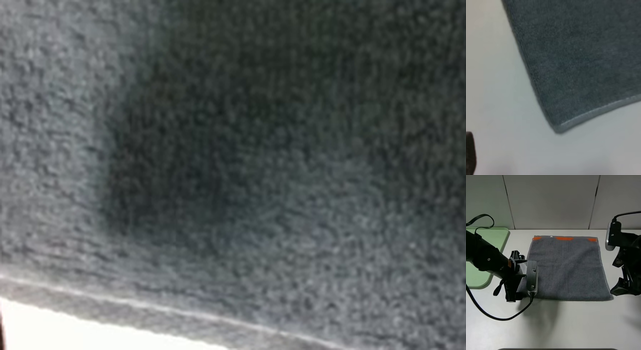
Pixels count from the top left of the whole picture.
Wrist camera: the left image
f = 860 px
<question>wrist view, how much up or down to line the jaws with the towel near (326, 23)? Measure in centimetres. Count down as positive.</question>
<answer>-4</answer>
